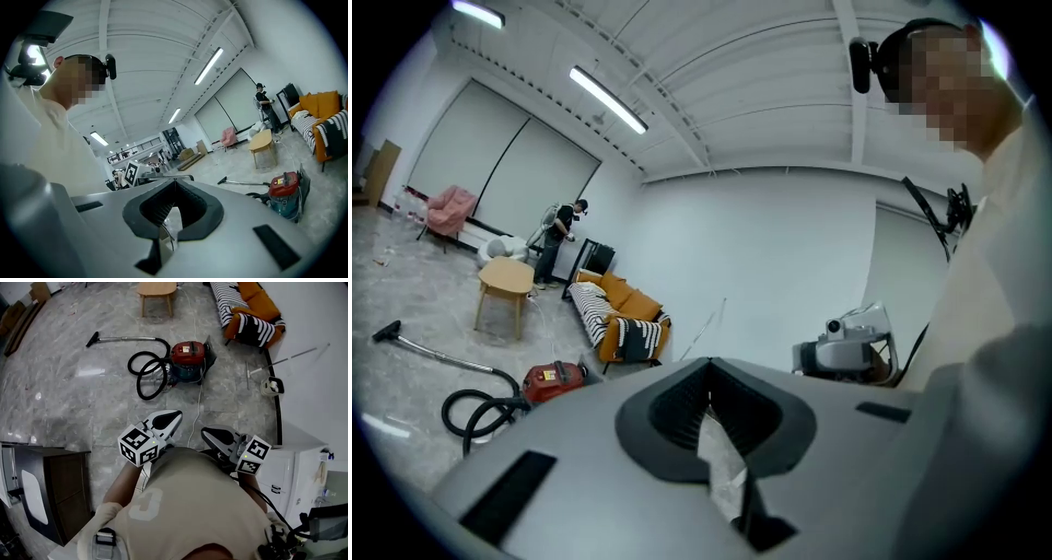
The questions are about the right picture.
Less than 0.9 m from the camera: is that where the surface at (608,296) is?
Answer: no
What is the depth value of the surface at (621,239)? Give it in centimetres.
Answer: Roughly 318.6 cm from the viewpoint.
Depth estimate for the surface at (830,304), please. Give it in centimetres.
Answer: Roughly 113.1 cm from the viewpoint.
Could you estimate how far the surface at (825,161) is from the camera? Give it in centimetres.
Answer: The depth is 123.8 cm.
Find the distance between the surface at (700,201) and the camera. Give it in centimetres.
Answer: 224.3 cm.
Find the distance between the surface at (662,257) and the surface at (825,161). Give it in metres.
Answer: Roughly 2.278 m in a straight line.
